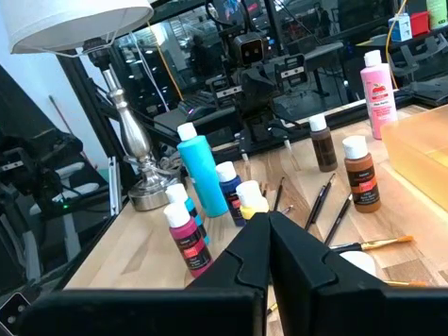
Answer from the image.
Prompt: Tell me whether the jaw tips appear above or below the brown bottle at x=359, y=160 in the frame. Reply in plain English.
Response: The jaw tips appear below the brown bottle at x=359, y=160 in the frame.

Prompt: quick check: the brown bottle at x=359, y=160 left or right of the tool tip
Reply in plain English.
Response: Should be right.

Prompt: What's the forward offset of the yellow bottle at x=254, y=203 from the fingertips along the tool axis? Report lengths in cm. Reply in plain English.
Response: I'd say 22.4 centimetres.

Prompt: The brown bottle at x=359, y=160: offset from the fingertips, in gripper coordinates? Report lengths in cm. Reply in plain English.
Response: In the gripper frame, the offset from the fingertips to the brown bottle at x=359, y=160 is 13.3 centimetres to the right, 6.7 centimetres down and 26.2 centimetres forward.

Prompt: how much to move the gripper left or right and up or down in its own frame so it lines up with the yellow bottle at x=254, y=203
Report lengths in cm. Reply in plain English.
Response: It's 0.2 centimetres to the right and 10.6 centimetres down.

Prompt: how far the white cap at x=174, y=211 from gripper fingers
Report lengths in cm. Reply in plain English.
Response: Roughly 27.6 centimetres.

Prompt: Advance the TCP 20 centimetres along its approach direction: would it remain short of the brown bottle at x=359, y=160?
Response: Yes

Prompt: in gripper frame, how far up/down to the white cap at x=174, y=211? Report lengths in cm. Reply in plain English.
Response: For the arm to point straight at the white cap at x=174, y=211, its up/down shift in the gripper frame is 12.1 centimetres down.

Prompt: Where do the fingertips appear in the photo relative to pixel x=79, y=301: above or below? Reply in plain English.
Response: In the photo, the fingertips are above pixel x=79, y=301.

